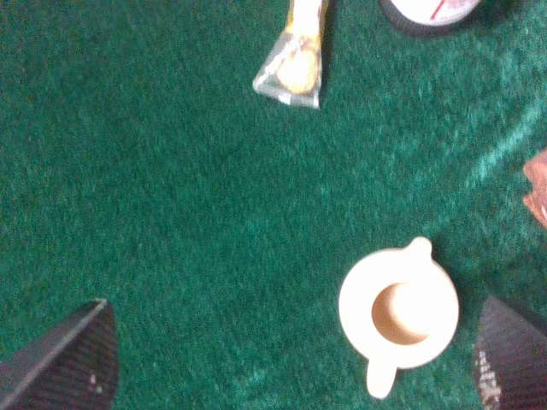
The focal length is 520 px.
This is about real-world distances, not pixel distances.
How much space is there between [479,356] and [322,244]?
0.31 m

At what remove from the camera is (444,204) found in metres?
0.43

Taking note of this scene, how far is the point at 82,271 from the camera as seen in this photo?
17.26 inches

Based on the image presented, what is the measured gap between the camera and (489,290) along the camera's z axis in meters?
0.43

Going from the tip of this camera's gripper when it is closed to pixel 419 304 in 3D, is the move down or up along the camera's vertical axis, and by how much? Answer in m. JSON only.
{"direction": "down", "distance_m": 0.046}

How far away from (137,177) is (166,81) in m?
0.09

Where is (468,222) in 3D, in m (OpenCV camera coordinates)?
(0.157, 0.012, 0.429)

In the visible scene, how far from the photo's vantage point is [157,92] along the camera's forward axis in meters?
0.44

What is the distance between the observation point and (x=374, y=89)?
43.4 cm

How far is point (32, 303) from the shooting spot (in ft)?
1.44

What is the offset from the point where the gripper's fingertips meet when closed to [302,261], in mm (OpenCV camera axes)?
(17, 15, 309)

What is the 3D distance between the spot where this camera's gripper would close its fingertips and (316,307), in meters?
0.31

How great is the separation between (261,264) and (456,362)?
0.585 feet

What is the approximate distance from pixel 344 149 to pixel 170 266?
17.6cm

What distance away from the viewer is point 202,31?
1.445 ft

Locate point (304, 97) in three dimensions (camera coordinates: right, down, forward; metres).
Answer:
(0.021, -0.089, 0.419)

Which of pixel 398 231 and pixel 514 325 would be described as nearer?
pixel 514 325

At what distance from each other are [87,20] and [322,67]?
20.3 cm

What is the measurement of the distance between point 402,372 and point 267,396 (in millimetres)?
112

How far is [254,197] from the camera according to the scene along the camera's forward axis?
435mm

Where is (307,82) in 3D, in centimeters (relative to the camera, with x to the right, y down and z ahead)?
(2.3, -10.0, 41.3)

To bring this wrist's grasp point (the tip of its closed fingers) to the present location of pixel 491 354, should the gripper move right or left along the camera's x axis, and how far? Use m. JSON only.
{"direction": "right", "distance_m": 0.044}

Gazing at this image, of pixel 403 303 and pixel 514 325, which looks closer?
pixel 514 325

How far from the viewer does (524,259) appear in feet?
1.40
